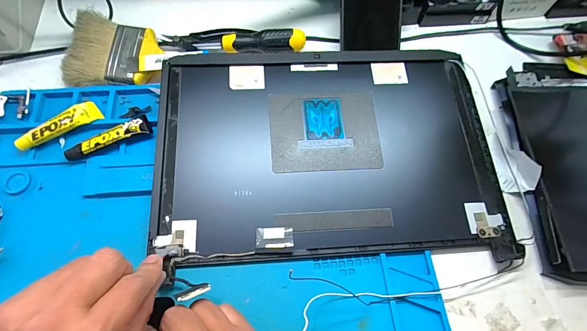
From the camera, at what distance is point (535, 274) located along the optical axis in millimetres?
321

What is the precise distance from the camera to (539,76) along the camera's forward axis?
0.404 m

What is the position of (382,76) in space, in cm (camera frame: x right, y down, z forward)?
(10.8, -10.8, 39.5)

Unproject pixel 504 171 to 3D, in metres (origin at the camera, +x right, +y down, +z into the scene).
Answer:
(0.240, 0.007, 0.369)

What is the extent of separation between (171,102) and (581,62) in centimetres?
51.6

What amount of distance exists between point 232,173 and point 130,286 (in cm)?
14.9

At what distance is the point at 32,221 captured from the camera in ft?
1.048

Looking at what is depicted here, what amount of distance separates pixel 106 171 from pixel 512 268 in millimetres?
424

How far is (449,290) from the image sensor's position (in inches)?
12.25

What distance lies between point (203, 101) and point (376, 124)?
20.0cm

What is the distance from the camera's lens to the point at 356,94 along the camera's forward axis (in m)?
0.385

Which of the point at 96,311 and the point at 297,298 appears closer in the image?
the point at 96,311

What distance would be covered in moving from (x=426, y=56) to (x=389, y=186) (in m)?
0.186

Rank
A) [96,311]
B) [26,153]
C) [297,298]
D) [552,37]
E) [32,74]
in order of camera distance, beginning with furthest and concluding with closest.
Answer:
[552,37] → [32,74] → [26,153] → [297,298] → [96,311]

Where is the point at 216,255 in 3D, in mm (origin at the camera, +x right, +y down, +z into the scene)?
(-73, 86, 309)

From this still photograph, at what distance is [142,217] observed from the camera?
0.323m

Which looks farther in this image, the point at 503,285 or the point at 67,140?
the point at 67,140

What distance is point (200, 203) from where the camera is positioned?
12.89 inches

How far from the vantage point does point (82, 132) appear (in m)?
0.359

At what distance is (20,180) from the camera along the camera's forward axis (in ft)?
1.090

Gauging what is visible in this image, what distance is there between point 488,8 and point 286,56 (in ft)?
1.028

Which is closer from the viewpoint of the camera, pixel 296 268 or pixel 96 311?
pixel 96 311

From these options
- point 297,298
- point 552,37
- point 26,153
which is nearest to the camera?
point 297,298
